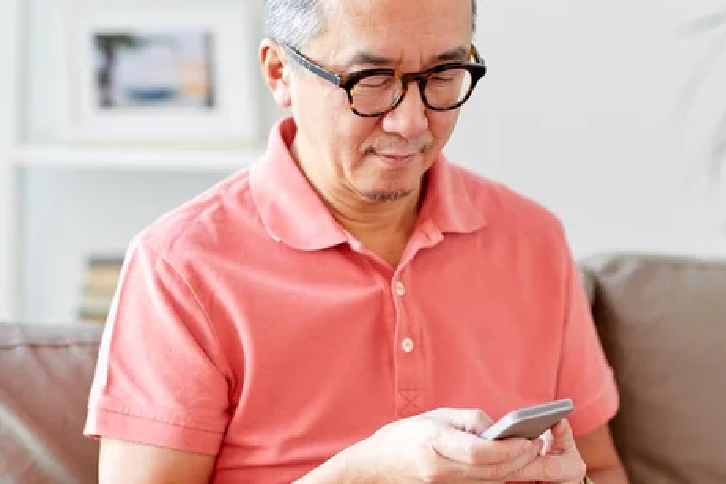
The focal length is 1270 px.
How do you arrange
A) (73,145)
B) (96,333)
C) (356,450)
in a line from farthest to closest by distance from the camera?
(73,145)
(96,333)
(356,450)

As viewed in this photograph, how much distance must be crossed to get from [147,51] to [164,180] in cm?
33

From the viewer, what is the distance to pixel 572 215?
2880 mm

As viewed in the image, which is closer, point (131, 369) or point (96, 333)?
point (131, 369)

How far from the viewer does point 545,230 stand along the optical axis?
5.51 ft

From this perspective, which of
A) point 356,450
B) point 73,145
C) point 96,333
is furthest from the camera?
point 73,145

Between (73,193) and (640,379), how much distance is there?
5.02 ft

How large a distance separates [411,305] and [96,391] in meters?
0.39

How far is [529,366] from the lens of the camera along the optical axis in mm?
1611

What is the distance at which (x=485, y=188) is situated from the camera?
1.71m

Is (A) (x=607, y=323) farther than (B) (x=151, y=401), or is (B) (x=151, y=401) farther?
(A) (x=607, y=323)

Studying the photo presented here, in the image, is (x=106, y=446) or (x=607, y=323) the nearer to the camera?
(x=106, y=446)

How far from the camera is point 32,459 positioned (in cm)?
157

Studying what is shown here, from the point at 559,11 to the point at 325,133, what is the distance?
1491mm

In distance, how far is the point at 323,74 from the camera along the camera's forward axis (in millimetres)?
1402

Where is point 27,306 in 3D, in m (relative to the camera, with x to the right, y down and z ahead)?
(-0.78, 0.15, 2.93)

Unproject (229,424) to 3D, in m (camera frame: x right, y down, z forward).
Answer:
(-0.16, 0.21, 1.47)

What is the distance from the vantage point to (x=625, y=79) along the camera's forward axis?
2.83m

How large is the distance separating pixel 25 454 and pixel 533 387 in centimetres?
64

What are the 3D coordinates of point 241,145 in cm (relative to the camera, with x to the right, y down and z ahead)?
(-26, -20, 268)

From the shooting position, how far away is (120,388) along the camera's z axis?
1416mm

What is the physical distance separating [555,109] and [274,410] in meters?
1.54

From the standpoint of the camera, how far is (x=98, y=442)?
64.2 inches
